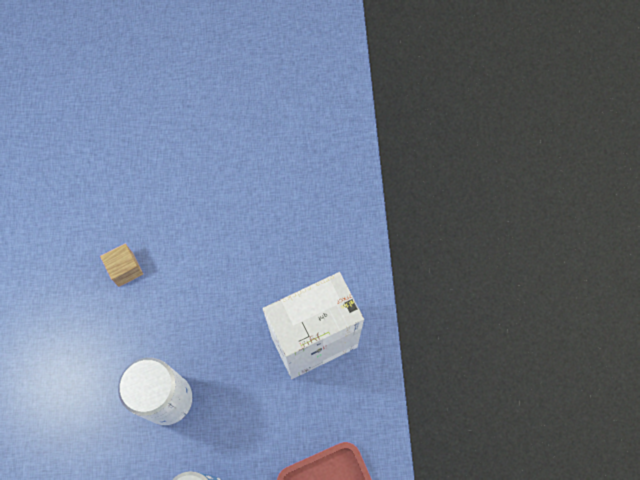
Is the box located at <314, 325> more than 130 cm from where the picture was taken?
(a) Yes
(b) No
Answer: (b)
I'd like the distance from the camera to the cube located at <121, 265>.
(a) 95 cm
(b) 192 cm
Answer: (a)
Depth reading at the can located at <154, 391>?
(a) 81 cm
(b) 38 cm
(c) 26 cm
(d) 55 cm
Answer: (a)
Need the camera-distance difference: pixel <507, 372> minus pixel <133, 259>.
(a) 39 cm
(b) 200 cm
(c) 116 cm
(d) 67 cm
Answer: (d)
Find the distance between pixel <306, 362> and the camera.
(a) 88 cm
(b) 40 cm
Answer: (a)
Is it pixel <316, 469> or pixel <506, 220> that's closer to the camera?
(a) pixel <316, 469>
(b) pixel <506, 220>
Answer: (a)
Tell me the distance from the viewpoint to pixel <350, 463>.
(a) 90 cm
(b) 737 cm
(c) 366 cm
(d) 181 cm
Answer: (a)
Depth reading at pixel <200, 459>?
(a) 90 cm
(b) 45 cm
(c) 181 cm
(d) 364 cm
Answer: (a)
